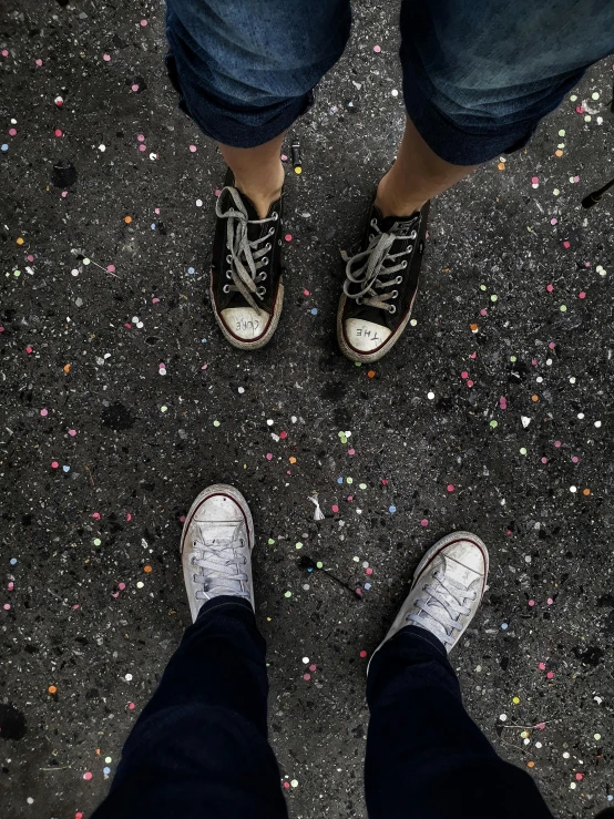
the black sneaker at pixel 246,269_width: 10.3 cm
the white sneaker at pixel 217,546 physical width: 10.4 cm
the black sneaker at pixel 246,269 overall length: 26.3 cm
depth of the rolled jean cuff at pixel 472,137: 69.8 cm
